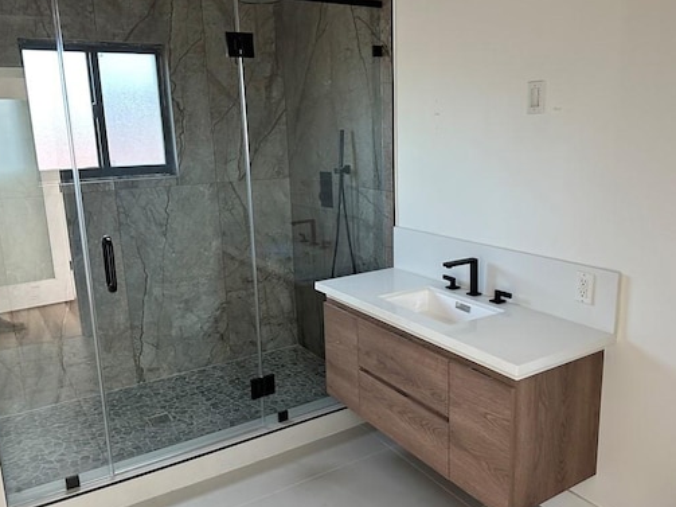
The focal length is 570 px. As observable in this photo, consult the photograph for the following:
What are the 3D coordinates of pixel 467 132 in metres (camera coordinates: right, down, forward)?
(0.54, -0.50, 2.34)

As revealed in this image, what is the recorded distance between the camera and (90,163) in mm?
3055

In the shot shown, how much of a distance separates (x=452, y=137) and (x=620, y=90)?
77cm

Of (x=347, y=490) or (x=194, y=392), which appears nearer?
(x=347, y=490)

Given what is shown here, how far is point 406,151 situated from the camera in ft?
8.91

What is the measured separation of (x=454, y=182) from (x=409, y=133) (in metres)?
0.38

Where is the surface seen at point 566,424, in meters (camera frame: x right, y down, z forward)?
(0.77, 0.57, 1.89)

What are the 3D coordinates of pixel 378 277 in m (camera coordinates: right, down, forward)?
(0.19, 0.12, 2.70)

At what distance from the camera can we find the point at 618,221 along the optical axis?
5.98 feet

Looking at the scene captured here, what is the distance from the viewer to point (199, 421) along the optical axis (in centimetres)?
291

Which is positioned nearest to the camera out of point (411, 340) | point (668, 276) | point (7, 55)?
point (668, 276)

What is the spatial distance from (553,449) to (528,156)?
1.03m

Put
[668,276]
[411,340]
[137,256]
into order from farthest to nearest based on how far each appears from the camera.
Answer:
[137,256] → [411,340] → [668,276]

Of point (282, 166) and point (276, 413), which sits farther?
point (282, 166)

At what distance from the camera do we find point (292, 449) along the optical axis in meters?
2.80

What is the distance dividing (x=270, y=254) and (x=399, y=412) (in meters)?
1.56

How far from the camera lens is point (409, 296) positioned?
2.47 metres

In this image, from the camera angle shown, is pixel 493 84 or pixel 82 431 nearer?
pixel 493 84

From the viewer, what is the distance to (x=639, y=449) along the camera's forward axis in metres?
1.87

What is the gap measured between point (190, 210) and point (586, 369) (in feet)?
7.87

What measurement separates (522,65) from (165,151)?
2.09m

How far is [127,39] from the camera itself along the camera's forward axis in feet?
10.1

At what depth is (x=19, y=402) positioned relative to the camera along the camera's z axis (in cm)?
300
